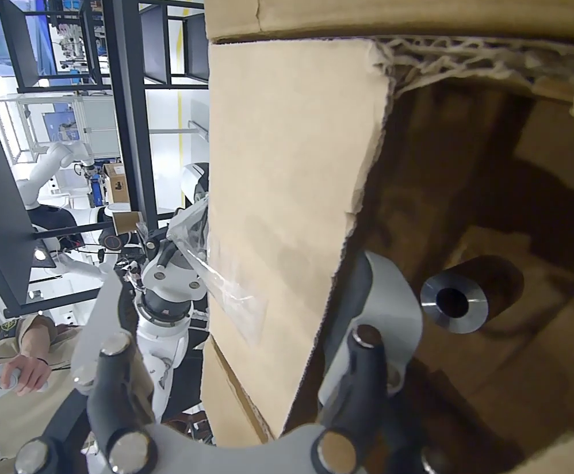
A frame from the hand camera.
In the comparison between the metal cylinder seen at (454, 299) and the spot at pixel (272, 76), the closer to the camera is the spot at pixel (272, 76).
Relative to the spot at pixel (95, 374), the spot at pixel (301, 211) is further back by 4 cm.
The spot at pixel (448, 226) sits 22 cm from the camera.
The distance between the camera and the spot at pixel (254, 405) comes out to 20 cm.
